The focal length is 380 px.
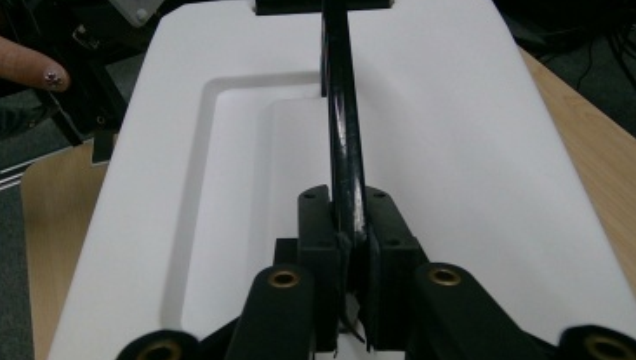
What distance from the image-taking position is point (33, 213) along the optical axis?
1.229 feet

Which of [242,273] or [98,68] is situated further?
[98,68]

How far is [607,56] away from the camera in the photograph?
4.813 feet

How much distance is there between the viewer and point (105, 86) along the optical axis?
0.249m

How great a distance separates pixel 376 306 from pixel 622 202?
0.389 meters

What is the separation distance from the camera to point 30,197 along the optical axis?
385 mm

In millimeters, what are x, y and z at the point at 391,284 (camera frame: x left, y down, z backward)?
(-14, 20, -74)

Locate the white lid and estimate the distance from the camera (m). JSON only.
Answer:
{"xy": [464, 155], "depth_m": 0.158}

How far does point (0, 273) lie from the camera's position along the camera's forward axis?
42.90 inches

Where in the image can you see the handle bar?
(341, 112)

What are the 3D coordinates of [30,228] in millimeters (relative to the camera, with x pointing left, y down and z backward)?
(286, 48, -365)

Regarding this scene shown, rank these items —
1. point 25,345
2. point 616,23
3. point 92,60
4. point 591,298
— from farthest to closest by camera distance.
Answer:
point 616,23, point 25,345, point 92,60, point 591,298

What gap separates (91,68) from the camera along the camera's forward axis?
0.791ft

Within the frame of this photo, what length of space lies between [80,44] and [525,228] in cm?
26.5

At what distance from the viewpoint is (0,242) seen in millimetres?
1148

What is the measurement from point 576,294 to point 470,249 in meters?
0.030

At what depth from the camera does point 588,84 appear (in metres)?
1.395

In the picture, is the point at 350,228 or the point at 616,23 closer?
the point at 350,228

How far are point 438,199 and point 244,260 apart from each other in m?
0.076
